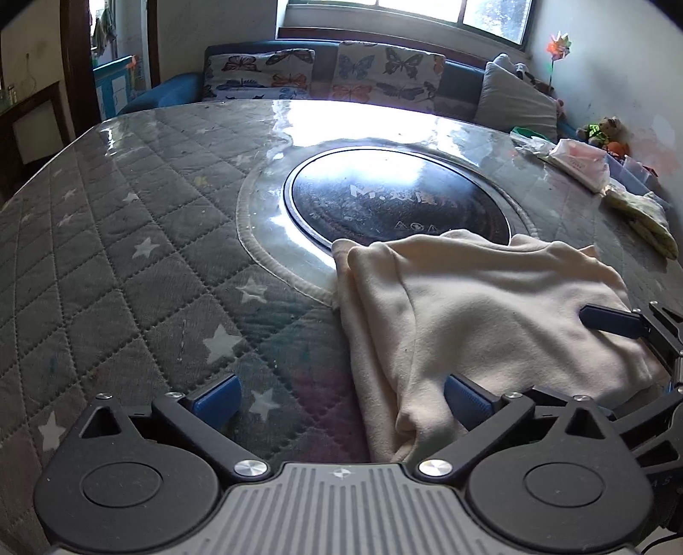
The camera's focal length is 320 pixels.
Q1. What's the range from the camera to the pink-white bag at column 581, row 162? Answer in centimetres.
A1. 43.3

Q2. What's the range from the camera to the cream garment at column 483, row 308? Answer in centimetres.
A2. 17.8

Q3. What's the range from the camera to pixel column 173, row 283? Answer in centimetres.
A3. 19.9

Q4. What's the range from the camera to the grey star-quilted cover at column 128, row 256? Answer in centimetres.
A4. 21.1

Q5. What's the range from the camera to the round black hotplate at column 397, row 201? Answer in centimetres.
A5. 30.1

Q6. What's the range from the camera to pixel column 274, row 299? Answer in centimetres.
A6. 20.0

